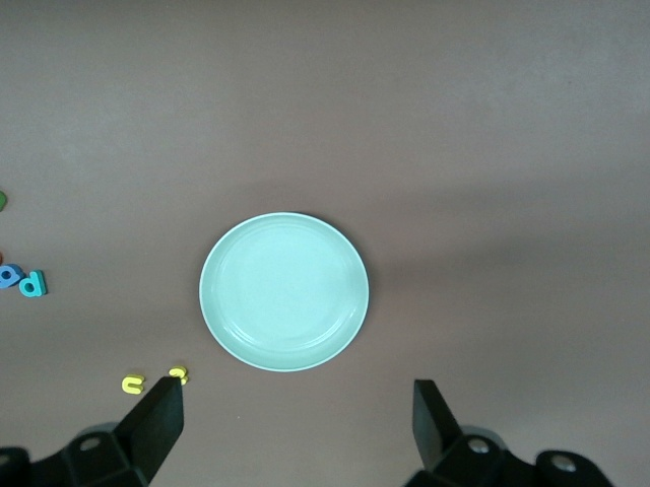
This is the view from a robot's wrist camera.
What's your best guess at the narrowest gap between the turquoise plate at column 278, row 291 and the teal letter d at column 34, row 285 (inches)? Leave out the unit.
8
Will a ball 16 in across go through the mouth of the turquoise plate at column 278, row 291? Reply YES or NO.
NO
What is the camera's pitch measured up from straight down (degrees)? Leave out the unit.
13
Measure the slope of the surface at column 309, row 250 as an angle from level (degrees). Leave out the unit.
1
